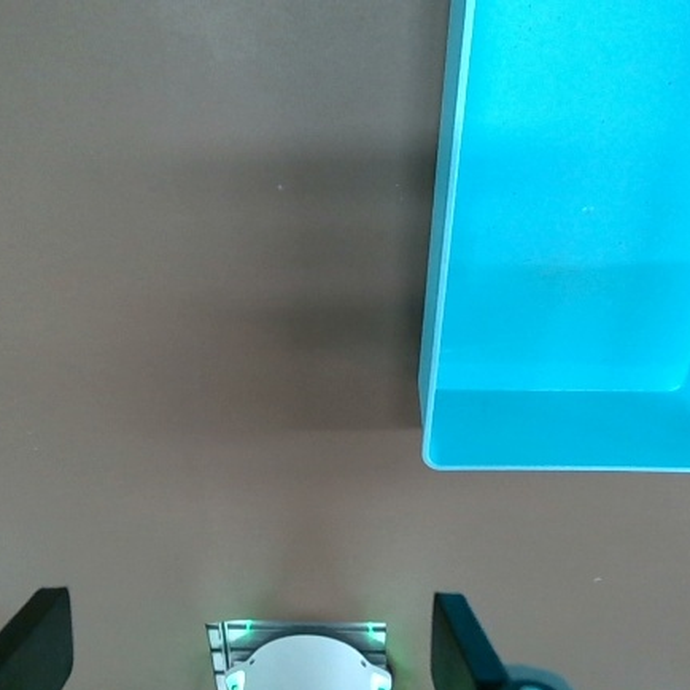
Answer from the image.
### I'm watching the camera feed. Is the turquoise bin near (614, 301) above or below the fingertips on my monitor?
Above

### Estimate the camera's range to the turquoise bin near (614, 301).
About 0.477 meters

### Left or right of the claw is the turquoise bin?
Right

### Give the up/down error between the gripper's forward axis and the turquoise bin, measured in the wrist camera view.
0.087 meters up

